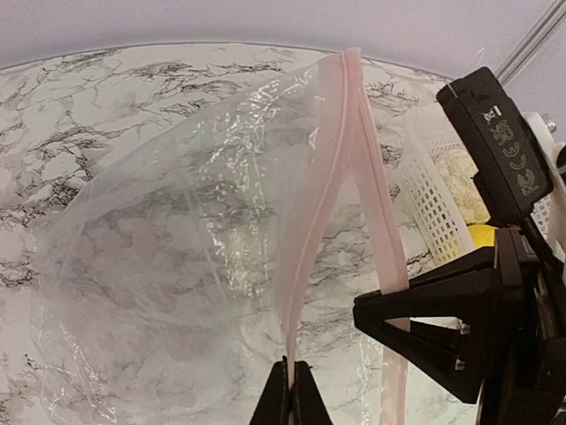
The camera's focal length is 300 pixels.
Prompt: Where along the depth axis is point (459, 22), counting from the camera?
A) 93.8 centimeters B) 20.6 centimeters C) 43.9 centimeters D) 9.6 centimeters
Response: C)

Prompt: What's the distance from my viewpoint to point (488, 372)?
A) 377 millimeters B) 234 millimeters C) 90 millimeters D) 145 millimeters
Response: C)

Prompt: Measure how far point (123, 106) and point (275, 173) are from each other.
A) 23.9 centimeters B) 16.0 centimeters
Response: A)

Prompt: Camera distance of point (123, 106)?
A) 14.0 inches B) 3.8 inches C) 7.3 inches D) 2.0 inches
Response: A)

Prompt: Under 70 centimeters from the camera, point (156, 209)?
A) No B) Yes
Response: B)

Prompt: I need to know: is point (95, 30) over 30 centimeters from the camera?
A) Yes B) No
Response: A)

